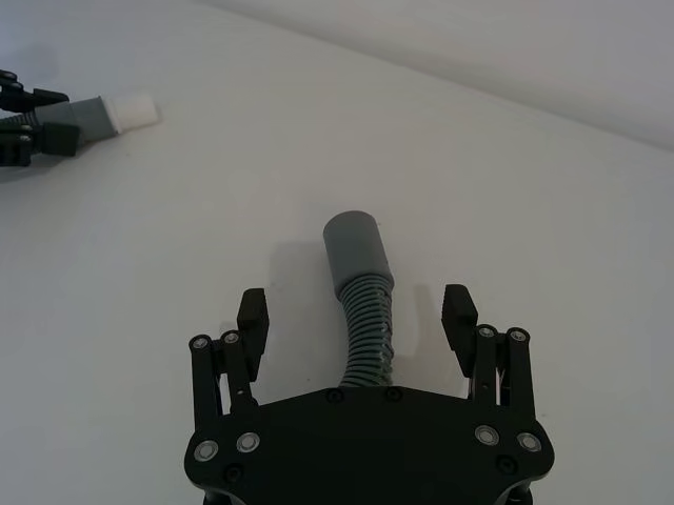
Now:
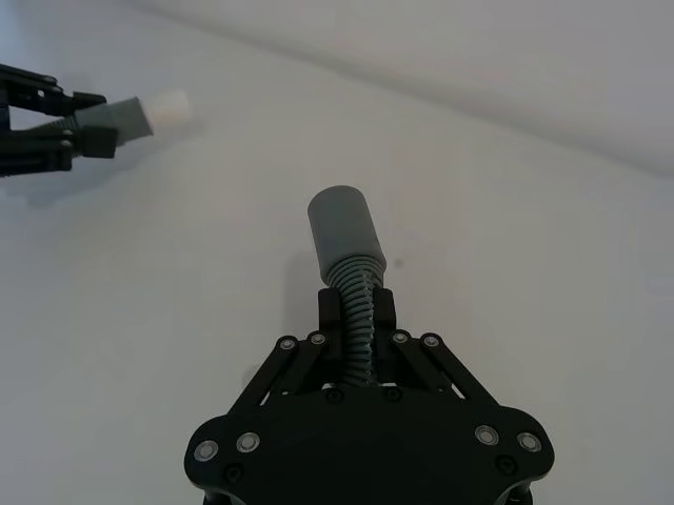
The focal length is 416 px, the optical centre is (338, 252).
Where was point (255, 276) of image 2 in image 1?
[218, 234]
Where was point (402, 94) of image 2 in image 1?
[376, 55]
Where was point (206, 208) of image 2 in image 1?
[169, 167]
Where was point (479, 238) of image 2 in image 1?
[449, 197]
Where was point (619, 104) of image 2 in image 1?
[593, 63]
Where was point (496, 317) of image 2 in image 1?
[464, 274]
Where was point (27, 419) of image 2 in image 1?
out of view
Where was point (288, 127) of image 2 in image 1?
[256, 87]
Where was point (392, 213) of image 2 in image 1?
[361, 172]
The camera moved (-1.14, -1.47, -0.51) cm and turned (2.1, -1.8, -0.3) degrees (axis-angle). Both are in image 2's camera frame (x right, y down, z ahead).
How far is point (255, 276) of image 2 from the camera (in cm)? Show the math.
In image 1: (218, 234)
Lens distortion: small
Without the rotation = (218, 234) rotated by (-2.1, 1.8, 0.3) degrees = (232, 249)
Parallax in y = 249 - 276 = -27 px
Pixels from centre = 249 - 252 = -3 px
Depth = (focal length * move down - pixels from centre * move ahead) / parallax = (416 * (-1.47) - (-3) * (-0.51)) / (-27) = (-611.52 - 1.53) / (-27) = -613.05 / (-27) = 22.7 cm
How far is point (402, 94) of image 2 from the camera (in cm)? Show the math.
In image 1: (376, 55)
Lens distortion: small
Without the rotation = (376, 55) rotated by (-2.1, 1.8, 0.3) degrees = (389, 73)
Parallax in y = 73 - 94 = -21 px
Pixels from centre = 73 - 252 = -179 px
Depth = (focal length * move down - pixels from centre * move ahead) / parallax = (416 * (-1.47) - (-179) * (-0.51)) / (-21) = (-611.52 - 91.29) / (-21) = -702.81 / (-21) = 33.5 cm
